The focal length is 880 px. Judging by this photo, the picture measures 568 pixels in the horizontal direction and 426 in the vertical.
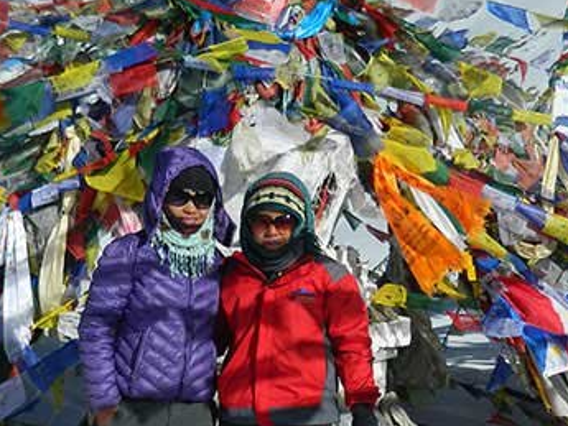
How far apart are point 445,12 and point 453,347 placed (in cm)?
466

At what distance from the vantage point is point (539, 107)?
23.1 feet

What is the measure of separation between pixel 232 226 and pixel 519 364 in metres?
1.81

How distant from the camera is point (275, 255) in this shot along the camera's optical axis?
3.24m

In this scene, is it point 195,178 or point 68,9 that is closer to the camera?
point 195,178

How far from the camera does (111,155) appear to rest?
4557 mm

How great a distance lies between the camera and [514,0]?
5809 centimetres

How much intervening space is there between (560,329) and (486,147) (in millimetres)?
1766

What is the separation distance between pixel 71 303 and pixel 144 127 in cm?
98

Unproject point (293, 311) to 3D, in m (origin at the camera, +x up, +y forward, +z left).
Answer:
(-0.36, 3.22, -0.03)

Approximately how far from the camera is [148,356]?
10.2 feet

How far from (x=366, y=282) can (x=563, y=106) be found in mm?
3407

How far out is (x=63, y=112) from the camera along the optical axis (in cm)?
460

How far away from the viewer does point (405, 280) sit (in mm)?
4876

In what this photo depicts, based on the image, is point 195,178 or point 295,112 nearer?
point 195,178

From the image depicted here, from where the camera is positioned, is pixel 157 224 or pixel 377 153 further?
pixel 377 153

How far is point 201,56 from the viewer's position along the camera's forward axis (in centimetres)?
413

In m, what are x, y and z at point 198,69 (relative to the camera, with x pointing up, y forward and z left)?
(0.74, 4.55, 0.45)

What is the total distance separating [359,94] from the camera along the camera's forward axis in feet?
15.6

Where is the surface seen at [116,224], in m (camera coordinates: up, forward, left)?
(-0.06, 4.54, 0.87)

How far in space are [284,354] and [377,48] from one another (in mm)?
2464
